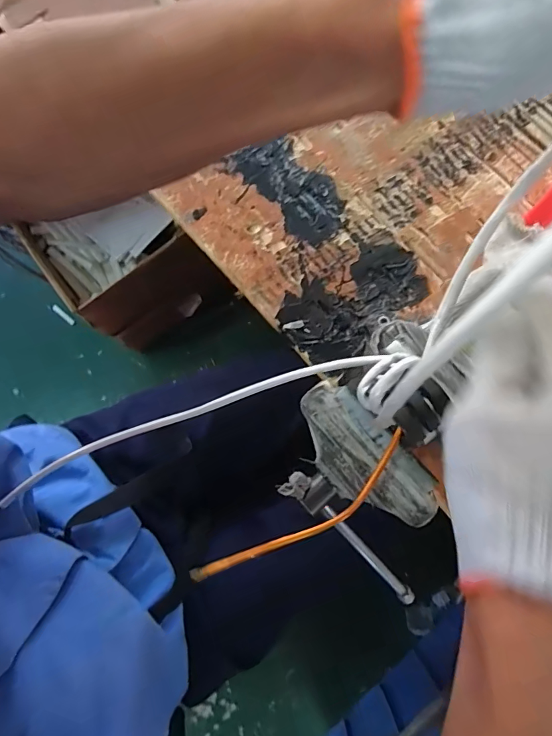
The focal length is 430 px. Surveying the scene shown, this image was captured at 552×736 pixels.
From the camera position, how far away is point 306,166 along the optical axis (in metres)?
0.46

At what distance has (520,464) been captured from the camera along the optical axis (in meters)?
0.18

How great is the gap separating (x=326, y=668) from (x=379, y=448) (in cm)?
108.1

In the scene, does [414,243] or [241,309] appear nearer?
[414,243]

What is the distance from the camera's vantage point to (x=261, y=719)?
106.4cm

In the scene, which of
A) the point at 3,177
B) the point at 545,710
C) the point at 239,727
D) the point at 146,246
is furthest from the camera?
the point at 239,727

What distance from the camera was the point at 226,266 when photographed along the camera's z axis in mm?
437

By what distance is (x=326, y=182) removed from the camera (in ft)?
1.48

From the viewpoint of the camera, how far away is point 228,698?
1.08 meters

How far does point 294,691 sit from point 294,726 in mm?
71

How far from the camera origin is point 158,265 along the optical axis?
35.71 inches

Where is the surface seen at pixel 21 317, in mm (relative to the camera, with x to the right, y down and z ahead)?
(-700, -140, 1195)

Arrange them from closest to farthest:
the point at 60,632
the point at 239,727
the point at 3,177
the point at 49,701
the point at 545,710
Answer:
1. the point at 545,710
2. the point at 3,177
3. the point at 49,701
4. the point at 60,632
5. the point at 239,727

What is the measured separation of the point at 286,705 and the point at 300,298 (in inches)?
43.72

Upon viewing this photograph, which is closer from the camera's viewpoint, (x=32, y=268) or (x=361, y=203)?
(x=361, y=203)

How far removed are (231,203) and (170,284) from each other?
59.1 cm

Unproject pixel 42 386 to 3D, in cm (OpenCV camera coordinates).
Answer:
(-67.0, 5.4, 124.3)

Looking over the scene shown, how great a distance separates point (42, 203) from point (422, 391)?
0.23m

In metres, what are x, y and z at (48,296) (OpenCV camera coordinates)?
(-0.631, -0.198, 1.206)

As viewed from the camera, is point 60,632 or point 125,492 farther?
point 125,492

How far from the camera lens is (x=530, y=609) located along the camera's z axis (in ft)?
0.54

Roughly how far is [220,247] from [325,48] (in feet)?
0.99

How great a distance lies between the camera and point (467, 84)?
0.445 feet
